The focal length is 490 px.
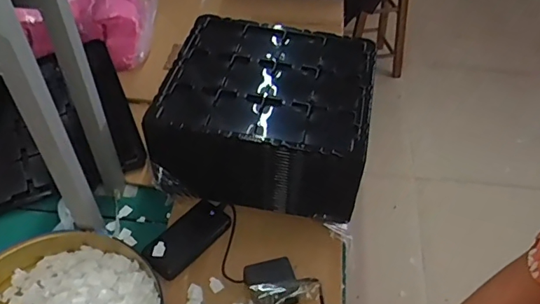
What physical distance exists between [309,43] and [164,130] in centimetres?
35.3

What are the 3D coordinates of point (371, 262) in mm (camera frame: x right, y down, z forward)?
(344, 373, 1644)

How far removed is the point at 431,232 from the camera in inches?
68.98

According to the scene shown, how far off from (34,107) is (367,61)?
61.1 cm

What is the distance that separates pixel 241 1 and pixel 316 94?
759 millimetres

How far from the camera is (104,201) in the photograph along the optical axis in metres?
0.955

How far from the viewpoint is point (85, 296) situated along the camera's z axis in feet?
2.469

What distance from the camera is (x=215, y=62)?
949 millimetres

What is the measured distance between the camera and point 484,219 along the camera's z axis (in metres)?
1.789

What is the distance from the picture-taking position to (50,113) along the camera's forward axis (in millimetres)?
619

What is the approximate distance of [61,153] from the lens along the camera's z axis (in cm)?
65.9

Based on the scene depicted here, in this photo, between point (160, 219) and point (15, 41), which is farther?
point (160, 219)

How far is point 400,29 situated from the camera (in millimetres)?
2213

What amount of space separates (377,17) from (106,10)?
1.421 m

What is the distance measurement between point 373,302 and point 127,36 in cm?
110.4

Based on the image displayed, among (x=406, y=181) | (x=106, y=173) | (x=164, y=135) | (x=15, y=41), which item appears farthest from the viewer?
(x=406, y=181)

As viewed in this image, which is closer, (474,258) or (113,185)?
(113,185)

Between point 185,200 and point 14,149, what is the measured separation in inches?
15.40

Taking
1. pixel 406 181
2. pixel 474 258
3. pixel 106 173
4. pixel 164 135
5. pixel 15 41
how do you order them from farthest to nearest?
1. pixel 406 181
2. pixel 474 258
3. pixel 106 173
4. pixel 164 135
5. pixel 15 41

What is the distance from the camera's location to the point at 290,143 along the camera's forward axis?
80.3 centimetres

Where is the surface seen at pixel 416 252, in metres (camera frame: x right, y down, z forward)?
(0.508, 0.348, 1.684)

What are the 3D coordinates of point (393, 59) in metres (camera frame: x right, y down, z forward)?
(0.601, -0.449, 2.386)

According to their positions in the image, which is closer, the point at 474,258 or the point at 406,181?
the point at 474,258
